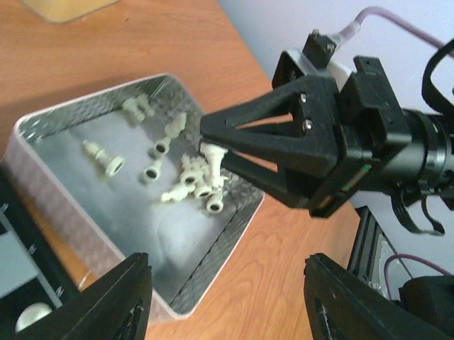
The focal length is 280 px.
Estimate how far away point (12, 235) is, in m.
0.168
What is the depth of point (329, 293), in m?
0.080
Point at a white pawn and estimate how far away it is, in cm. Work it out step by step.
Location: (111, 164)
Endpoints: (85, 151), (119, 169)
Size in pixels = sqrt((119 - 85)^2 + (169 - 151)^2) = 38 px
Physical size: about 3.2 cm
Depth = focal length * physical size / size in pixels = 280 * 3.2 / 38 = 23.6 cm
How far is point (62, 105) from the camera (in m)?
0.196
